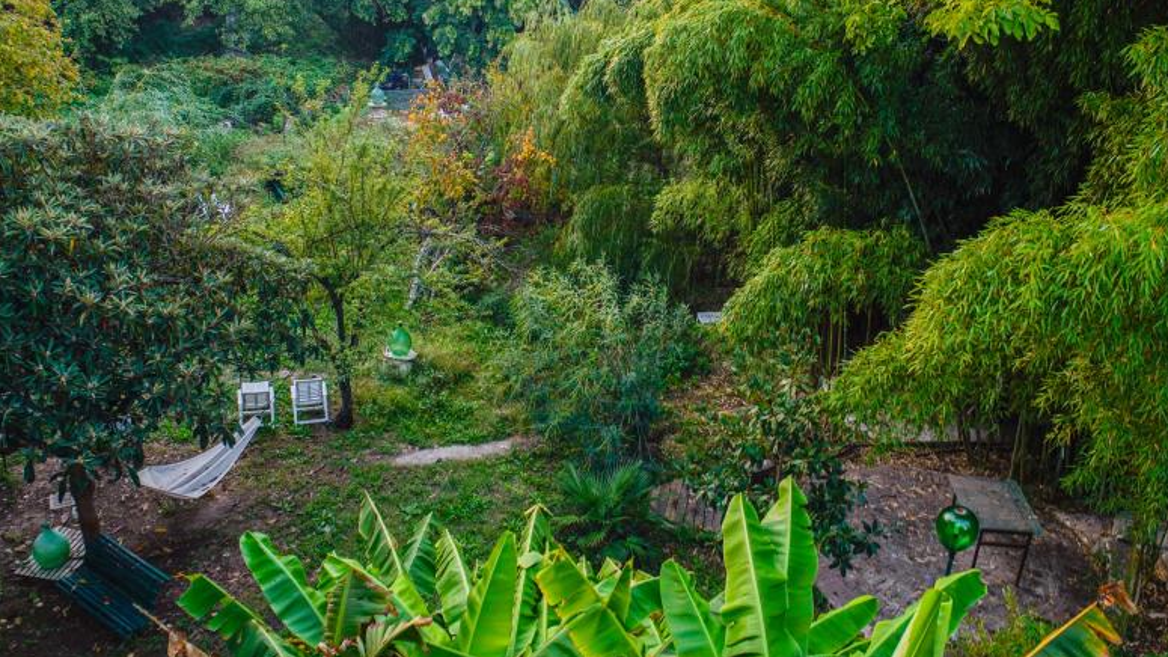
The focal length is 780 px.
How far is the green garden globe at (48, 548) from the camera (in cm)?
584.4
